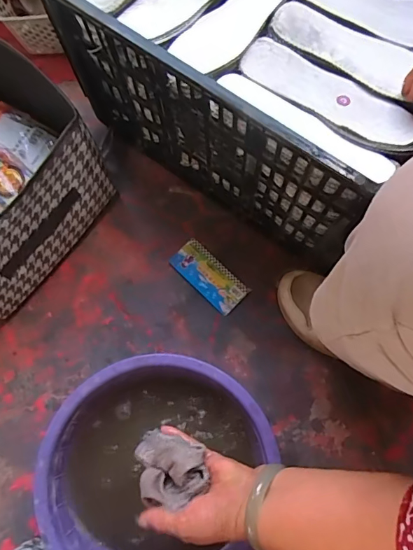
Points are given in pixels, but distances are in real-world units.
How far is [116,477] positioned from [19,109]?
58.7 cm

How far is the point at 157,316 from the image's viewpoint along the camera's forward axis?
0.65 m

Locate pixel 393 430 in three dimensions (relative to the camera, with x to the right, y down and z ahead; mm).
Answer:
(271, 227, 593)

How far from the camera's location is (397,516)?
288 mm

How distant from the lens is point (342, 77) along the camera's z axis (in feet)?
1.58

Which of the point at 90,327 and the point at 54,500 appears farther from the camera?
the point at 90,327

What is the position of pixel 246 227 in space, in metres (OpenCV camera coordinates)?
(0.065, -0.078, 0.666)

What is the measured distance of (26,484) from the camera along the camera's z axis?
1.961 ft

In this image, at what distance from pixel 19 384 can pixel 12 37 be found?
24.99 inches

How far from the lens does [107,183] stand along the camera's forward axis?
0.64 metres

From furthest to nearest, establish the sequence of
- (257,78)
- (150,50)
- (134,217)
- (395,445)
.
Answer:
1. (134,217)
2. (395,445)
3. (257,78)
4. (150,50)

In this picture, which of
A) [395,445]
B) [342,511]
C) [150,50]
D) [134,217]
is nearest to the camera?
[342,511]

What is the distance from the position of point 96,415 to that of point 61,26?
512 mm

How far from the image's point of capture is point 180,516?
0.40m

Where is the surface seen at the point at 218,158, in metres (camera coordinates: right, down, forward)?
(0.016, -0.163, 0.570)

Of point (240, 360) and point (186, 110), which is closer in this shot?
point (186, 110)

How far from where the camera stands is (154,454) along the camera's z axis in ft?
1.47

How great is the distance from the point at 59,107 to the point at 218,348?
447 millimetres

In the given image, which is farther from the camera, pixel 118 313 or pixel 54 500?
pixel 118 313

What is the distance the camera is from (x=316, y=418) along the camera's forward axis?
1.975ft

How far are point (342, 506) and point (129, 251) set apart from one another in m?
0.48

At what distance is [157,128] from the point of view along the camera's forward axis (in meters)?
0.62

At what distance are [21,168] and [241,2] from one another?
401mm
